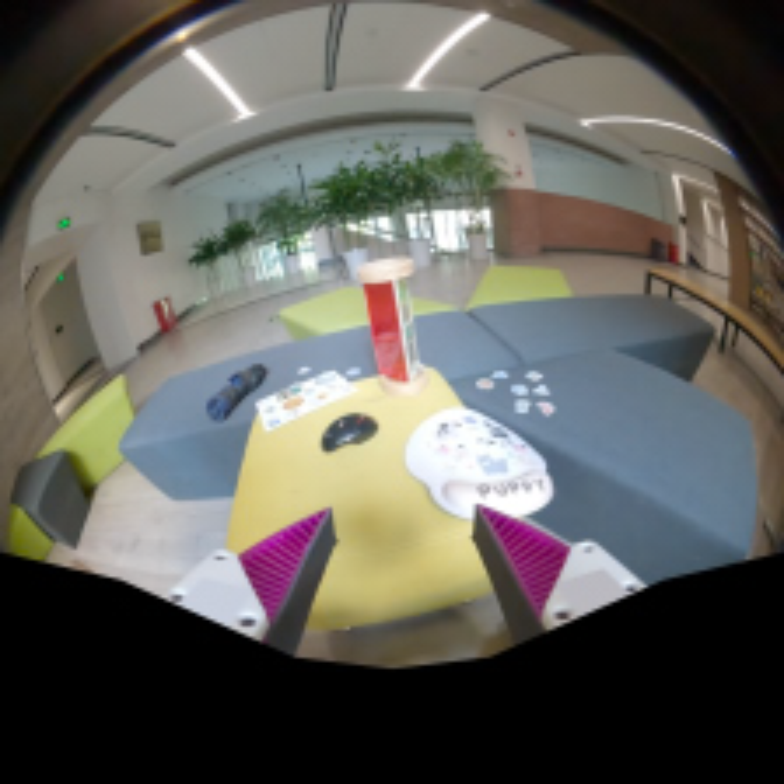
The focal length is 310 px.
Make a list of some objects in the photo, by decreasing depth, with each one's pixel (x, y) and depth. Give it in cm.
- green potted plant: [285, 218], 508.9 cm
- green potted plant: [236, 239], 506.8 cm
- green potted plant: [204, 253], 497.0 cm
- red cylindrical container: [162, 309], 397.8 cm
- green potted plant: [467, 169], 337.2 cm
- green potted plant: [348, 197], 329.4 cm
- green ottoman: [502, 285], 138.5 cm
- green ottoman: [337, 309], 136.9 cm
- blue-gray ottoman: [488, 316], 105.0 cm
- dark blue folded umbrella: [250, 379], 81.9 cm
- dark blue folded umbrella: [225, 400], 72.9 cm
- blue-gray ottoman: [169, 439], 72.1 cm
- black computer mouse: [355, 428], 50.7 cm
- red cylindrical container: [386, 285], 49.8 cm
- white mouse pad: [463, 456], 43.6 cm

